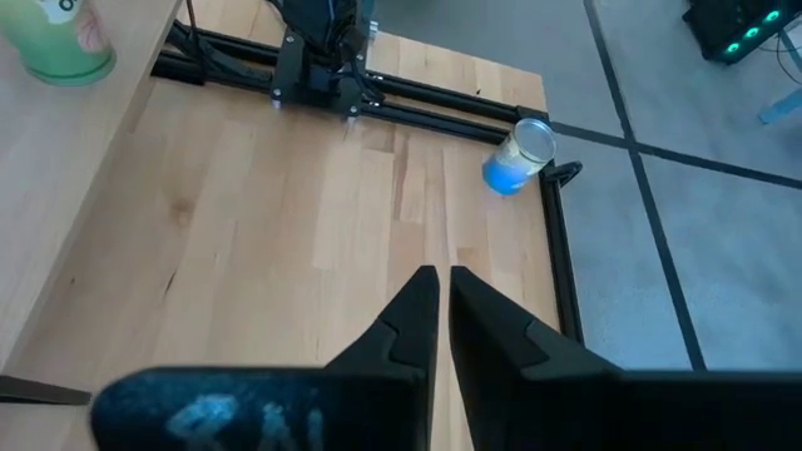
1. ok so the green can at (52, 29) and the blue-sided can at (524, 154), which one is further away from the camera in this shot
blue-sided can
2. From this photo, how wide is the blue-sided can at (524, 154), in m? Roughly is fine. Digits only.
0.06
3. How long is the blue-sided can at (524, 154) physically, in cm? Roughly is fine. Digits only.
12
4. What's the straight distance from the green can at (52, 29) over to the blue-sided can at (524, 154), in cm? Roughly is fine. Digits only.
49
